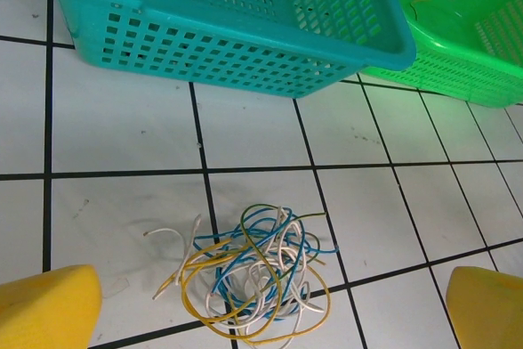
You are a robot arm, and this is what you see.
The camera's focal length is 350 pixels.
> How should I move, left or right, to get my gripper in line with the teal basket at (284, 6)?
Confirmed: right.
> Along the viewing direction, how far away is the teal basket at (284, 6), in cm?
I'd estimate 38 cm.
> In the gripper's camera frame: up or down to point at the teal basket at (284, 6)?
It's up.
